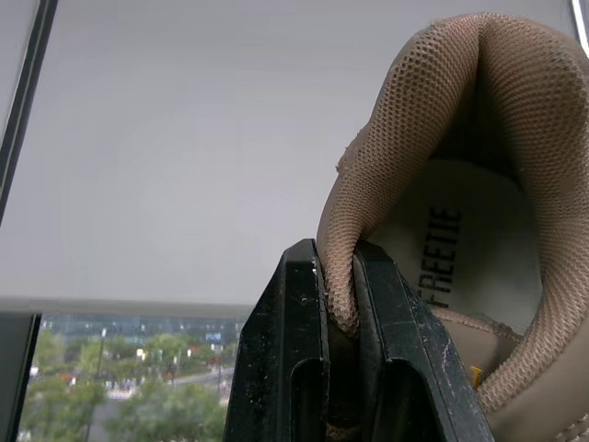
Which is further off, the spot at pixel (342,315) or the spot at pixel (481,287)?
The spot at pixel (481,287)
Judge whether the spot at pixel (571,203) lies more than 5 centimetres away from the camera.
Yes
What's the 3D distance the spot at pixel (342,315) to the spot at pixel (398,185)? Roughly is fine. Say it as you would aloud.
Three centimetres
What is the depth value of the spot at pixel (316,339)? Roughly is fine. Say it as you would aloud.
Six centimetres
